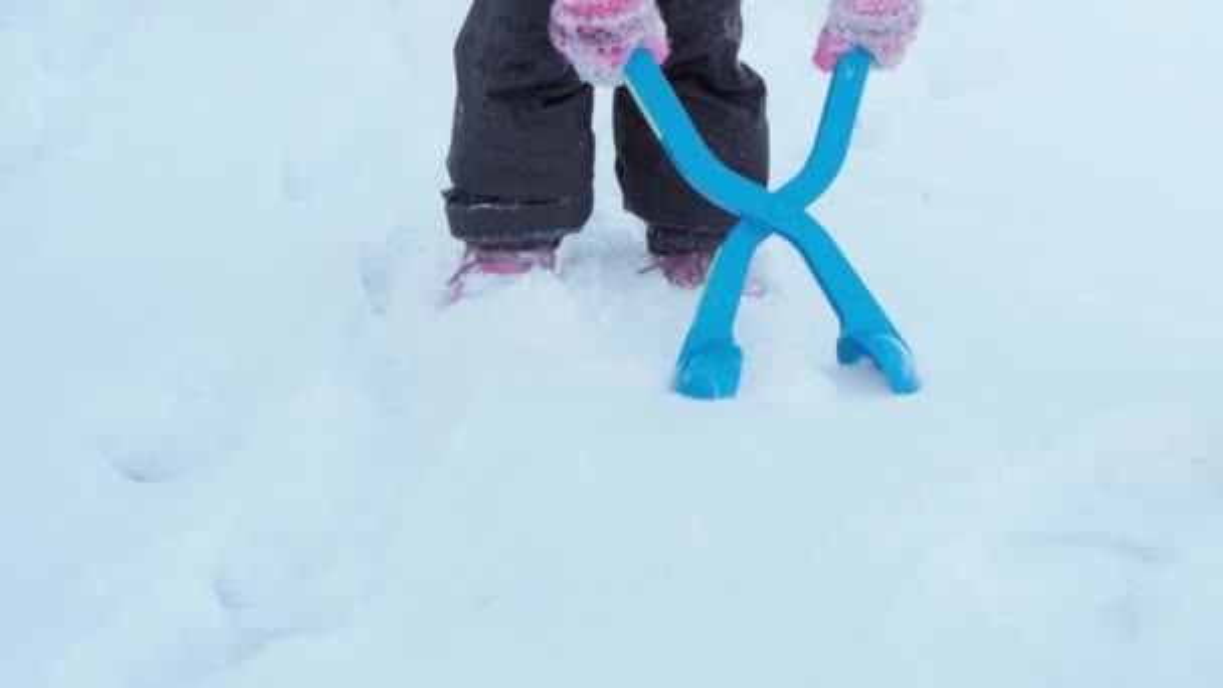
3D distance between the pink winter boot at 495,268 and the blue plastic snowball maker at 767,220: 0.25 metres
